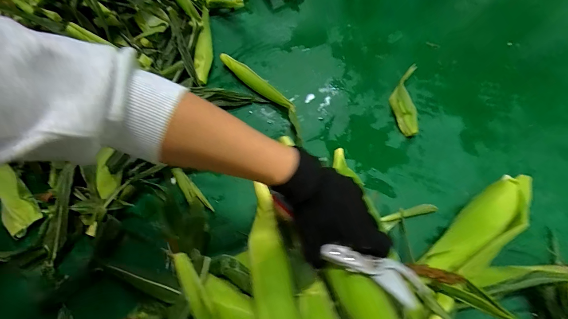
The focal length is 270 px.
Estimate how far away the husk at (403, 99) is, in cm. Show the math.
Edge pixels: (411, 64), (413, 136)
True span ≈ 14.9 cm
Span in pixels = sqrt((413 - 411)^2 + (136 - 64)^2) = 72 px
Depth = focal length * true span / span in pixels = 270 * 14.9 / 72 = 55.9 cm
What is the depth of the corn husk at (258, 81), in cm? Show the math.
Edge pixels: (221, 53), (294, 111)
True span ≈ 20.4 cm
Span in pixels = sqrt((294 - 221)^2 + (111 - 53)^2) = 93 px
Depth = focal length * true span / span in pixels = 270 * 20.4 / 93 = 59.2 cm
